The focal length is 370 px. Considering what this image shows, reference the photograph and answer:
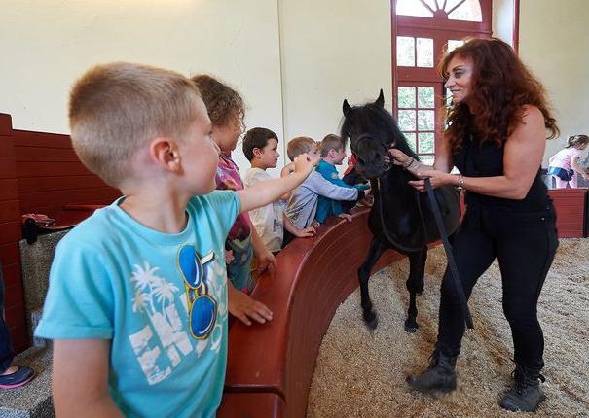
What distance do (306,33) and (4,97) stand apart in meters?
3.96

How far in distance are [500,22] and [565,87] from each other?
186 centimetres

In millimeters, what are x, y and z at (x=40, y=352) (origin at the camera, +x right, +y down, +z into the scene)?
(-1156, 653, 1664)

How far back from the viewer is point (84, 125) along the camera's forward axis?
0.62 meters

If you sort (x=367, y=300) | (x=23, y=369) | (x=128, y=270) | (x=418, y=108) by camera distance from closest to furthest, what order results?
1. (x=128, y=270)
2. (x=23, y=369)
3. (x=367, y=300)
4. (x=418, y=108)

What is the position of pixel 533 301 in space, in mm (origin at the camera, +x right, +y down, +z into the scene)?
(1079, 420, 1654)

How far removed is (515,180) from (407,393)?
46.4 inches

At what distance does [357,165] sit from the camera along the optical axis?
7.19ft

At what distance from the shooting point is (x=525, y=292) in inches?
64.8

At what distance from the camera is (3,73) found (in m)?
4.13

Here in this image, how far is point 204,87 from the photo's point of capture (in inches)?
51.2

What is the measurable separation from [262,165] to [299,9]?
12.7ft

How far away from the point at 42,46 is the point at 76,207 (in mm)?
3240

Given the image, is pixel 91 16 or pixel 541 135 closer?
pixel 541 135

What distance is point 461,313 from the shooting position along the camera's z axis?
181cm

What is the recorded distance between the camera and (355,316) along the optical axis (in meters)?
2.77

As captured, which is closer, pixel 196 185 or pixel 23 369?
pixel 196 185

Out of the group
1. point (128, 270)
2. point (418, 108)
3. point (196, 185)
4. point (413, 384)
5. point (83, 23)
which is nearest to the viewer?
point (128, 270)

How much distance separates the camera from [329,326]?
2.59m

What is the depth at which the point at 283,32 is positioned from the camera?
212 inches

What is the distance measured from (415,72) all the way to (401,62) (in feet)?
1.00

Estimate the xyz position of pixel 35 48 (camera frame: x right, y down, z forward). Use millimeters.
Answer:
(-3003, -1869, 4242)

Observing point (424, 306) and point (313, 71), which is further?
point (313, 71)
